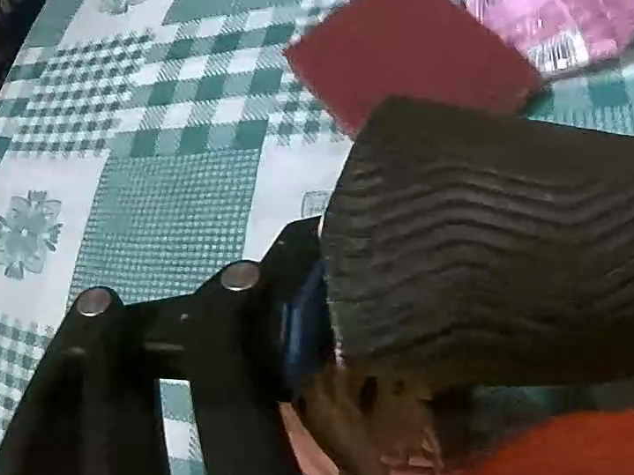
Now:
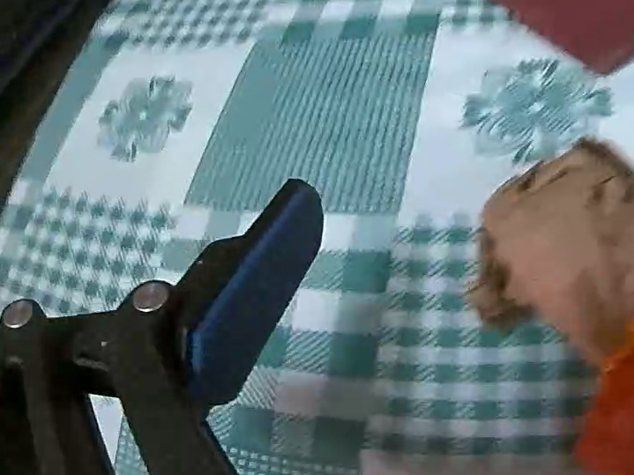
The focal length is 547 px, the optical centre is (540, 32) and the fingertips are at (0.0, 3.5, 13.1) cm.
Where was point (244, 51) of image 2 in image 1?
[100, 164]
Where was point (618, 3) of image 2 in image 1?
[445, 104]
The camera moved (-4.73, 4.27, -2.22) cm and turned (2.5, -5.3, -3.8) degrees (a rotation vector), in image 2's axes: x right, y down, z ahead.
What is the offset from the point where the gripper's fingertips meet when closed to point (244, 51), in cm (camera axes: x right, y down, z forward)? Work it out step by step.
In image 1: (100, 164)
Lens distortion: too large to triangulate
Depth by eye ≈ 20.2 cm
Right of the camera ≈ -12.2 cm
Down from the camera ≈ 0.8 cm
Offset = (right, down, depth) − fingertips = (-12.2, 0.8, 20.2) − (0.0, 3.5, 13.1) = (-12.2, -2.7, 7.1) cm
Between the fingers? no
